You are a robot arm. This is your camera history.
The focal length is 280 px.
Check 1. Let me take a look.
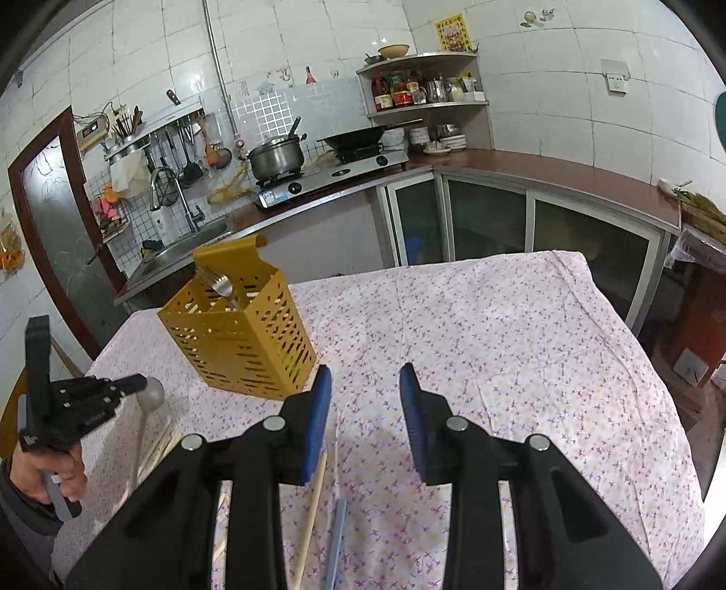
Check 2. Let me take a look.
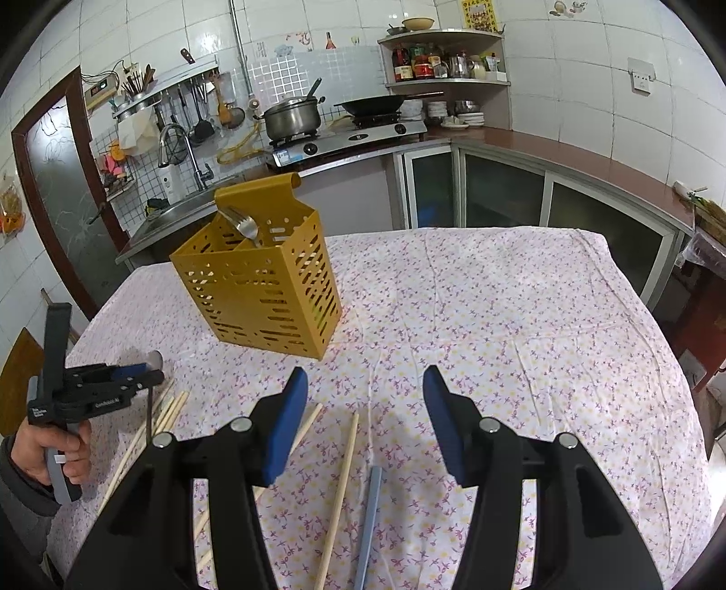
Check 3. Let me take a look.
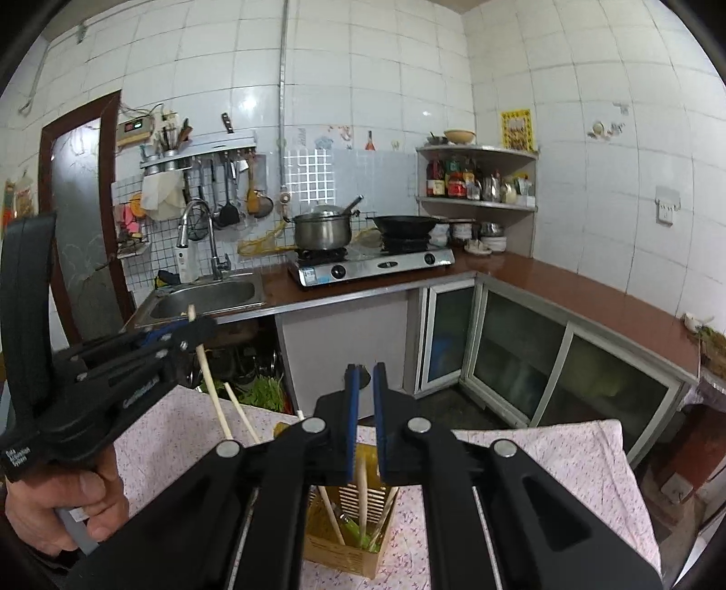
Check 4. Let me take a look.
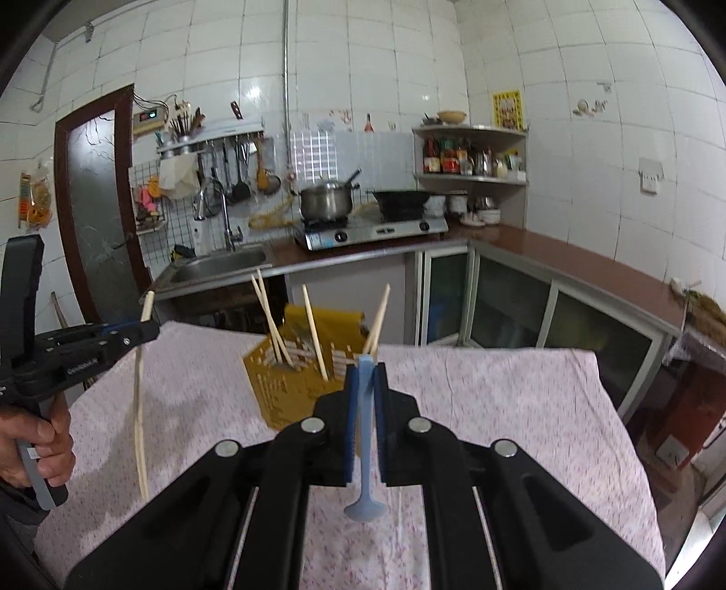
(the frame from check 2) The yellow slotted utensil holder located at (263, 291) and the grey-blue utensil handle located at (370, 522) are 20.7 cm apart.
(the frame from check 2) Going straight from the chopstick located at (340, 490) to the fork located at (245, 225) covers 26.2 cm.
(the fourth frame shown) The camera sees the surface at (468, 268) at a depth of 138.4 cm.
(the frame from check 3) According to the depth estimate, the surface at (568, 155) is 107.1 cm from the camera.
